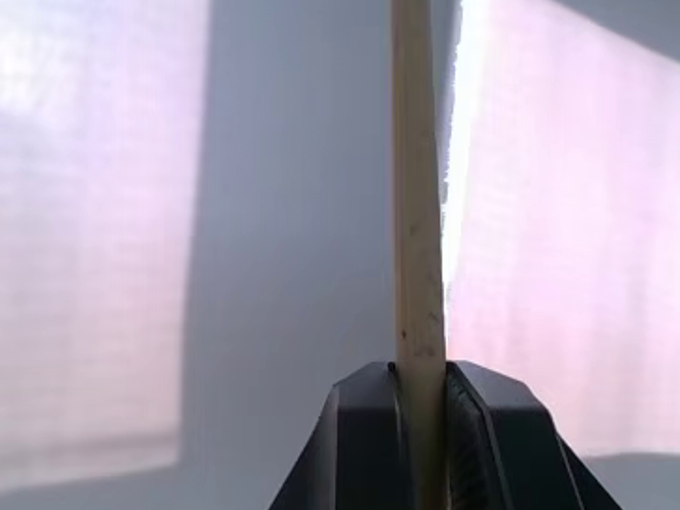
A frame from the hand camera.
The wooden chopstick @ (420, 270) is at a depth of 9.9 cm.
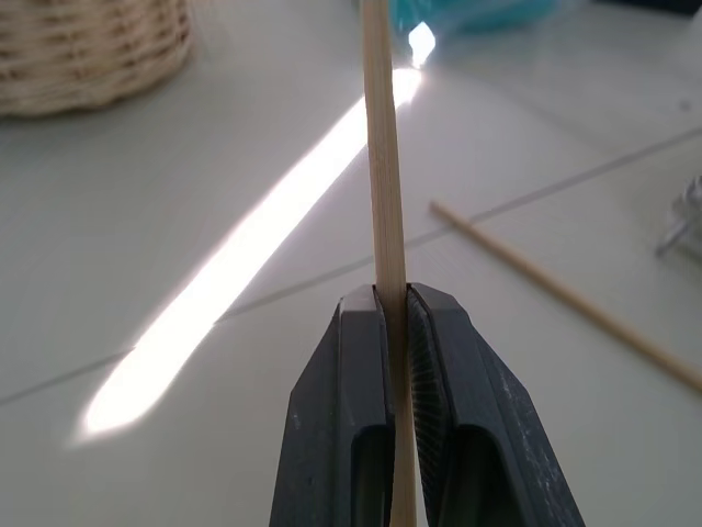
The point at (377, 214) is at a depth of 10.0 cm.
